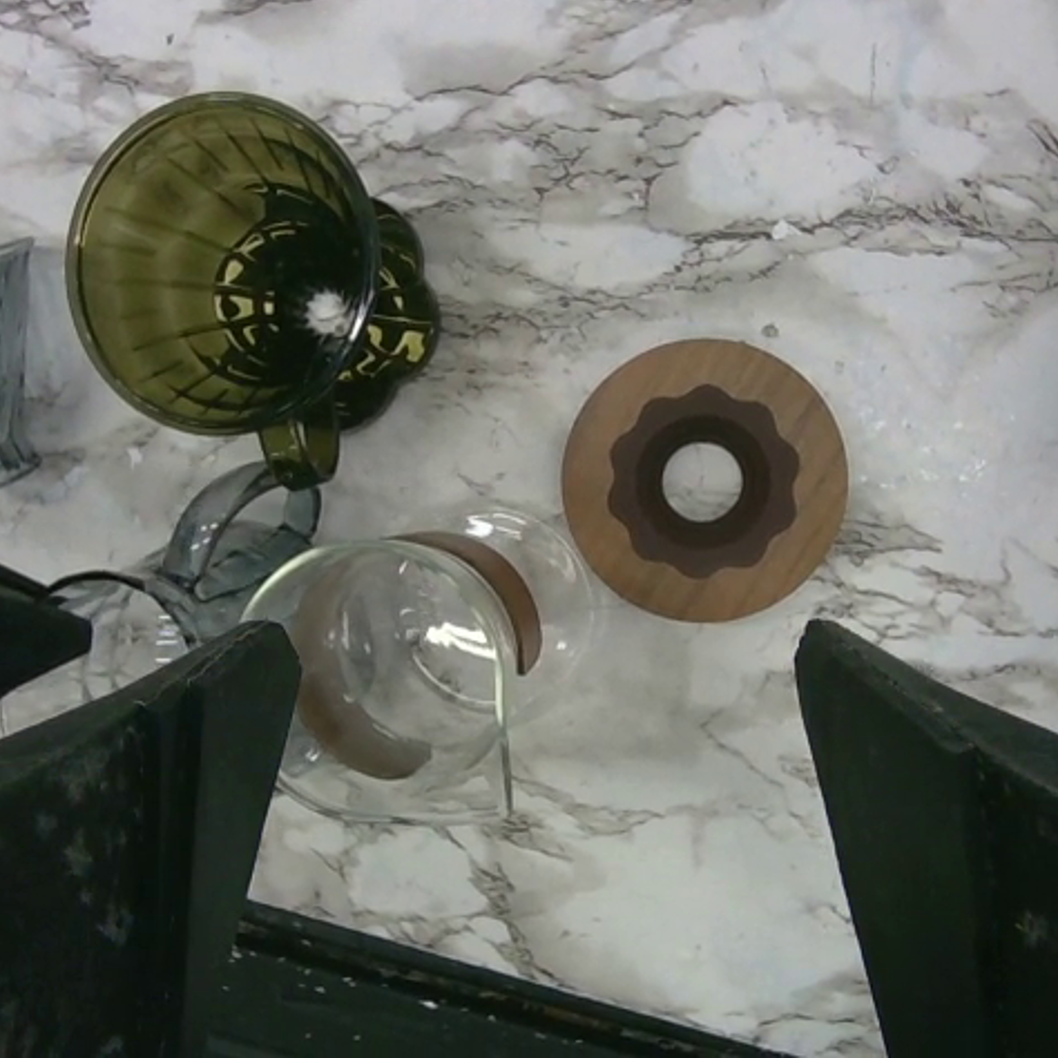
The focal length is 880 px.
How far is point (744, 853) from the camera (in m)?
0.340
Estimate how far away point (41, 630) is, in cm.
23.2
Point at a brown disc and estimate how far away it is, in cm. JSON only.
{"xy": [724, 393], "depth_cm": 30.5}
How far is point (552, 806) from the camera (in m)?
0.351
